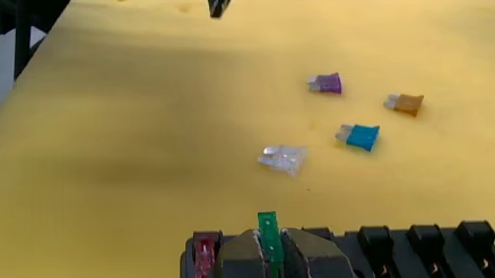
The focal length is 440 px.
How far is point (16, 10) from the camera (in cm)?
94.3
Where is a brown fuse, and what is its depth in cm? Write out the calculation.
Location: (402, 104)
Edges: (385, 103), (420, 105)
Size in pixels = sqrt((420 - 385)**2 + (105 - 103)**2) = 35 px
Real size ~ 1.9 cm
Distance = focal length * real size / size in pixels = 440 * 1.9 / 35 = 23.9 cm
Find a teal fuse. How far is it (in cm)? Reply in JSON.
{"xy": [361, 137], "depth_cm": 21.5}
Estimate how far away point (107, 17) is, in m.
0.34
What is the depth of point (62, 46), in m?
0.29
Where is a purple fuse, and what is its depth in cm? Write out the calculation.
Location: (326, 83)
Edges: (307, 83), (340, 83)
Size in pixels = 340 - 307 = 33 px
Real size ~ 1.9 cm
Distance = focal length * real size / size in pixels = 440 * 1.9 / 33 = 25.3 cm
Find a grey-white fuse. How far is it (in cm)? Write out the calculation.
Location: (281, 157)
Edges: (262, 151), (302, 163)
Size in pixels = sqrt((302 - 262)**2 + (163 - 151)**2) = 42 px
Real size ~ 2.0 cm
Distance = focal length * real size / size in pixels = 440 * 2.0 / 42 = 21.0 cm
